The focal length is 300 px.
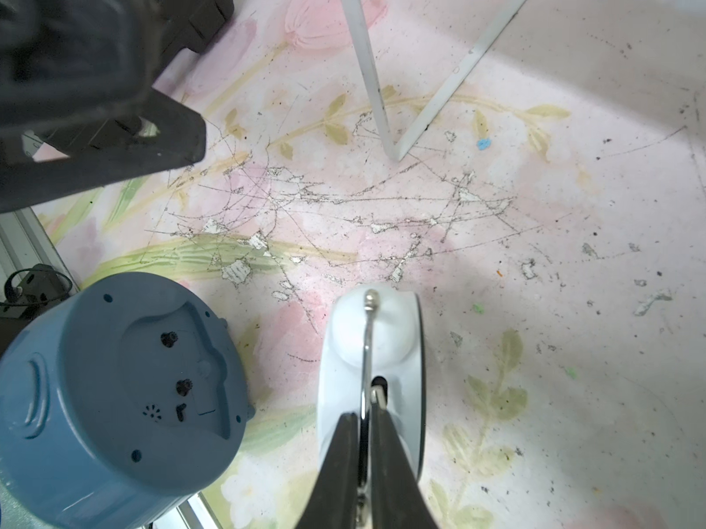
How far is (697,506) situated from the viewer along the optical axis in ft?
0.488

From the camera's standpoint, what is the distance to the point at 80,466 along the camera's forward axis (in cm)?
11.9

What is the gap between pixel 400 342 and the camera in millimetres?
115

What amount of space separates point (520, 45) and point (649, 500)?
290mm

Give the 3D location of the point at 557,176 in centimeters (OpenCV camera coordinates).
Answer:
(14.2, -5.7, 20.1)

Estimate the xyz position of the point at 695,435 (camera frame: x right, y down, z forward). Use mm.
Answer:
(182, 85, 155)

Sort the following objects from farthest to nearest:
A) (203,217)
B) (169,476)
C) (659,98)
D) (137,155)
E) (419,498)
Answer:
(203,217), (659,98), (169,476), (137,155), (419,498)

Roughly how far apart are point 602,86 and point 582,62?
24mm

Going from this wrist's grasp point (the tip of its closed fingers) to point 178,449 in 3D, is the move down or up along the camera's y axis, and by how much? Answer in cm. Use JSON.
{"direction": "down", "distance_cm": 3.7}

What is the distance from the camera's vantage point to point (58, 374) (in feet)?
0.399

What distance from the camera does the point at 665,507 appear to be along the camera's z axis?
15.2 cm

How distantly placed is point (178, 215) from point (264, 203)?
0.094m

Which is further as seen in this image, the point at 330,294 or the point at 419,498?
the point at 330,294

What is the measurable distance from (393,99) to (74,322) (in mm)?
251

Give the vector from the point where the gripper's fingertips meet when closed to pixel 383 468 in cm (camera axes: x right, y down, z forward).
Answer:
(0.4, -0.5, -2.8)

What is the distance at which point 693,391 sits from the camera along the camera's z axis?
0.158 metres

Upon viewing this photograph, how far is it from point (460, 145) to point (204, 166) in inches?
9.47

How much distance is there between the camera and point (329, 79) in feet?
0.907

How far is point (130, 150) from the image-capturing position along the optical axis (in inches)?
4.20

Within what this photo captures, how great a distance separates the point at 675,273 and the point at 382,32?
11.10 inches

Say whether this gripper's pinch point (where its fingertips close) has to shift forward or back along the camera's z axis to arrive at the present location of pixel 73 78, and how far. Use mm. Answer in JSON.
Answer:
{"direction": "back", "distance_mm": 50}

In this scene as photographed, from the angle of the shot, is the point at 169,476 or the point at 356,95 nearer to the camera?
the point at 169,476

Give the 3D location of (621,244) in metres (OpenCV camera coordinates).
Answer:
(0.170, -0.012, 0.182)

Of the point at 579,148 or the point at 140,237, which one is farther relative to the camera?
the point at 140,237

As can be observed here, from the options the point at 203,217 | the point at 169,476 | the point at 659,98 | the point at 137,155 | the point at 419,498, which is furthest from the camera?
the point at 203,217

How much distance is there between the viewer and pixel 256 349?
237 mm

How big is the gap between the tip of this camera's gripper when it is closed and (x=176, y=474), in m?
0.108
